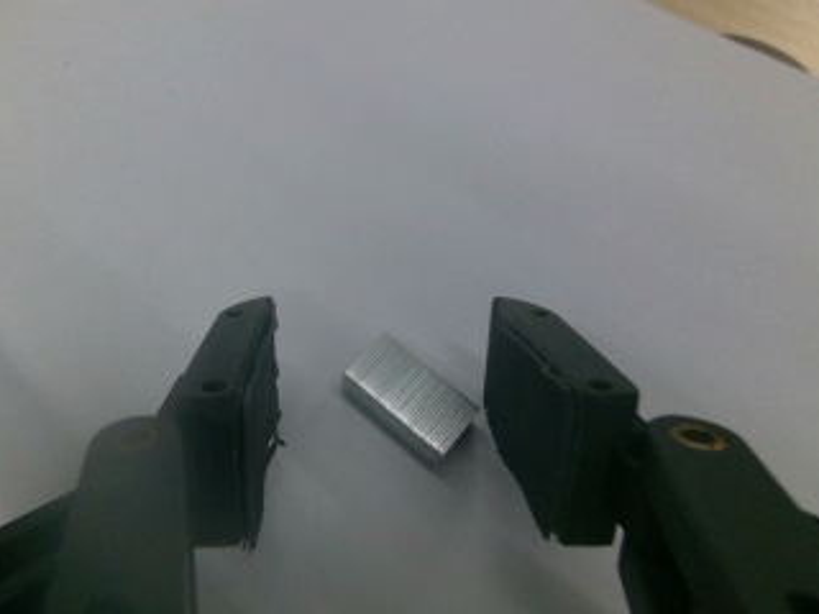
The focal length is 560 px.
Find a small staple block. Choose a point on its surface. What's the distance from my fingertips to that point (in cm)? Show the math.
Where the fingertips would meet: at (378, 338), depth ≈ 11.2 cm
Small staple block: at (421, 408), depth ≈ 10.7 cm
Ahead = object depth - fingertip depth = 10.7 - 11.2 = -0.5 cm
Right of the fingertips ≈ 0.8 cm
Down from the fingertips ≈ 1.3 cm
Straight-line distance = sqrt(ahead^2 + right^2 + down^2) = sqrt((-0.5)^2 + 0.8^2 + 1.3^2) = 1.6 cm
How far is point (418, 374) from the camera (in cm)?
11.1
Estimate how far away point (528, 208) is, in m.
0.135
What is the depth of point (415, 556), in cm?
9.7
